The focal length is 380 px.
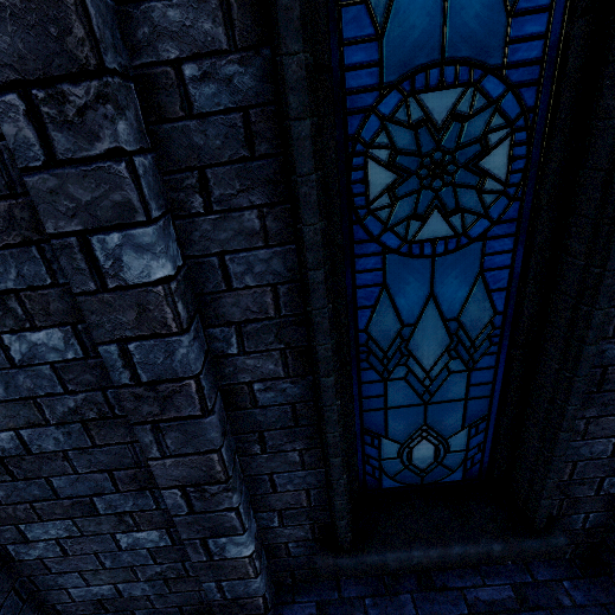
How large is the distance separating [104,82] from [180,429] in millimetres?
1502

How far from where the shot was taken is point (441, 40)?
1732mm

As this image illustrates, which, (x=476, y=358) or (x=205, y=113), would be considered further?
(x=476, y=358)

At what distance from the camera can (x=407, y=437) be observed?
2684mm

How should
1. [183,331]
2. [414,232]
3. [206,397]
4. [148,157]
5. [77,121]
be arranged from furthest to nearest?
[414,232] → [206,397] → [183,331] → [148,157] → [77,121]

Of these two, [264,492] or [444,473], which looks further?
[444,473]

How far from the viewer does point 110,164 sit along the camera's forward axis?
135 centimetres

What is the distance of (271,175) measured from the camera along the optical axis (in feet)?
5.48

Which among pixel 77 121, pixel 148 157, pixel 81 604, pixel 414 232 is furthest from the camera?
pixel 81 604

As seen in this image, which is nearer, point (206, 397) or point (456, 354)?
point (206, 397)

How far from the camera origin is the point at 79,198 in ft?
4.57

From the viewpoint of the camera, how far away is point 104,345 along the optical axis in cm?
165

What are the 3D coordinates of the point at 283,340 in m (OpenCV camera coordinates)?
(-0.13, 0.18, 2.02)

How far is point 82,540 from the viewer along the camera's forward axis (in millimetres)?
2309

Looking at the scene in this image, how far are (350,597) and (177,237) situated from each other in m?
3.00

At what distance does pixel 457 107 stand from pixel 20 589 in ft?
13.2

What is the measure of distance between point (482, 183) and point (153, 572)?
3.21 meters

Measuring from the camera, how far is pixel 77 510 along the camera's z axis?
2184 millimetres

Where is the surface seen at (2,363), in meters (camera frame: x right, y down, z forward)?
(-1.47, 0.27, 1.73)

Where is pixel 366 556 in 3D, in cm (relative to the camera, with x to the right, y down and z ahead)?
(42, 179, 262)

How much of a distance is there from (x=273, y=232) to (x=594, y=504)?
2976 millimetres

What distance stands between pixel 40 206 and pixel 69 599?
2.93 meters

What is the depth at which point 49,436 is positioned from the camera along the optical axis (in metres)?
1.93
